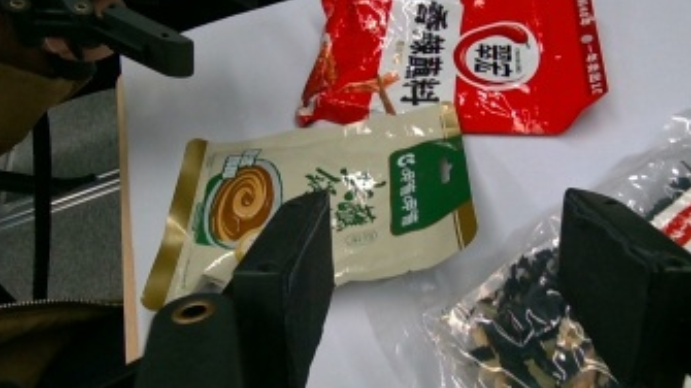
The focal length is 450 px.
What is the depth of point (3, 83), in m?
0.264
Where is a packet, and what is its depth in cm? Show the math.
Position in the image: (494, 50)
Edges: (311, 69), (599, 43)
Span in the image = √((599 - 311)² + (69 - 43)²) = 289 px
Actual span ≈ 20.3 cm
Distance = focal length × actual span / span in the image = 450 × 20.3 / 289 = 31.6 cm
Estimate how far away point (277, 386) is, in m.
0.071
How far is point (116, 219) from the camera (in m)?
1.138
